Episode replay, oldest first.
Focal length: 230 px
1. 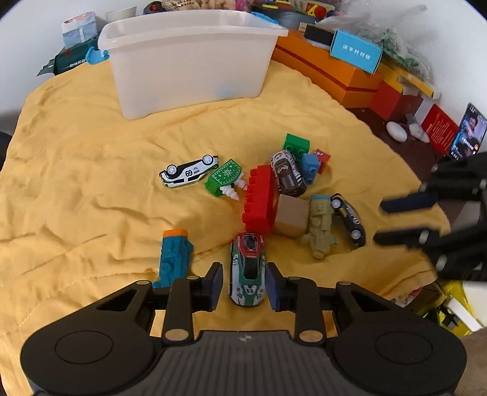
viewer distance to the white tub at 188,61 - 25 cm
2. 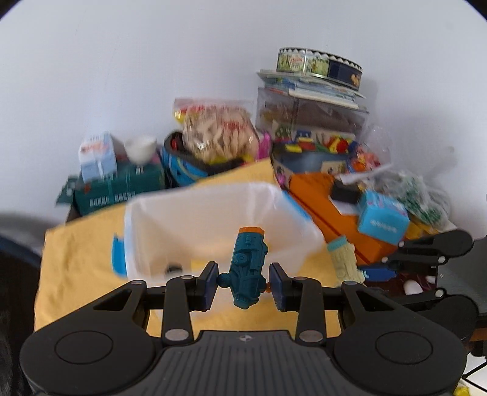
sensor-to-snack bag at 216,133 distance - 60 cm
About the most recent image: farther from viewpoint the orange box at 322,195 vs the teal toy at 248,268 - The orange box
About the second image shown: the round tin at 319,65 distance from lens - 45 cm
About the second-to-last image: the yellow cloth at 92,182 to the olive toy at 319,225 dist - 25 cm
